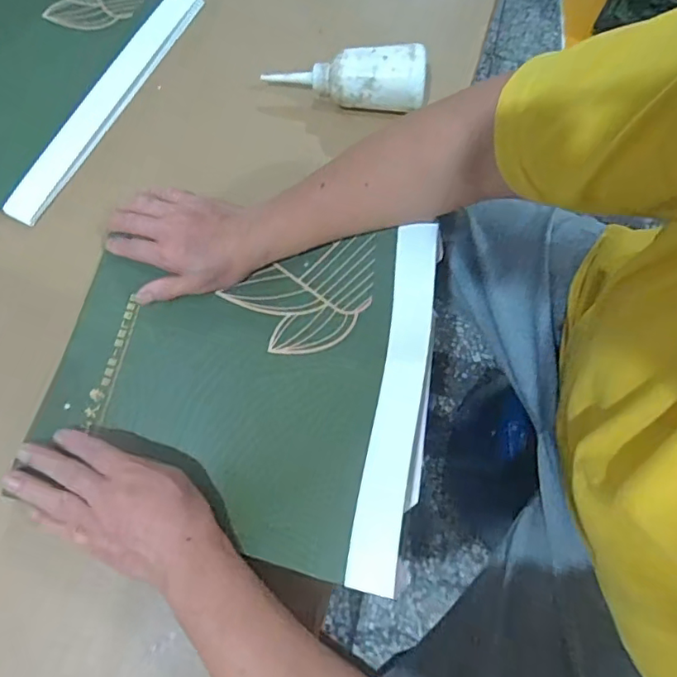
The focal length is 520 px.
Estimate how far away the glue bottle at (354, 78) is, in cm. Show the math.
Edge pixels: (261, 81), (428, 71)
Real size ~ 16.9 cm
Size in the image = sqrt((428 - 261)**2 + (81 - 71)**2) = 167 px
Distance = focal length * real size / size in the image = 520 * 16.9 / 167 = 52.6 cm
